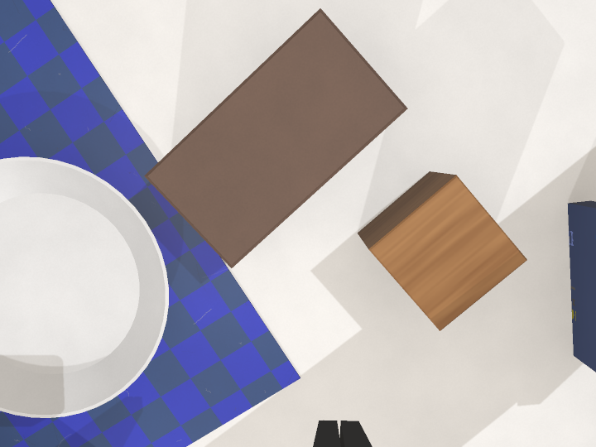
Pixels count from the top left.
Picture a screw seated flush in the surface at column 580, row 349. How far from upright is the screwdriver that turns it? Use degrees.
90 degrees.
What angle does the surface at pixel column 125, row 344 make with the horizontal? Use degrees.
34 degrees.
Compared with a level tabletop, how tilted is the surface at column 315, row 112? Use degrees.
0 degrees.
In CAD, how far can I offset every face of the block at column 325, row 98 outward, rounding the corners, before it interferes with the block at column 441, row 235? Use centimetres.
3 centimetres.
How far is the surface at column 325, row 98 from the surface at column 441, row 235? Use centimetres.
8 centimetres.
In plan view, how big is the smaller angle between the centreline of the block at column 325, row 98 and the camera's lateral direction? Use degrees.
42 degrees.
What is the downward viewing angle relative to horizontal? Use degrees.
82 degrees.
